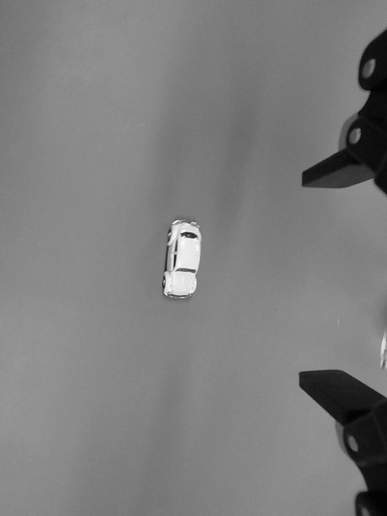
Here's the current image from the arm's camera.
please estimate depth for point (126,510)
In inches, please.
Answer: about 17.4 inches
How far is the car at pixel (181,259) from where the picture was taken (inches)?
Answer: about 16.9 inches
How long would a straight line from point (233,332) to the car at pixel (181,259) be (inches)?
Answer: about 6.2 inches
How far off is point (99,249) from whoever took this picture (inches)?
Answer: about 16.8 inches
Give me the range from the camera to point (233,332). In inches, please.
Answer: about 19.6 inches
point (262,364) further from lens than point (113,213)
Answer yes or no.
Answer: yes
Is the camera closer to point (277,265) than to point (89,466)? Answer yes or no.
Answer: no
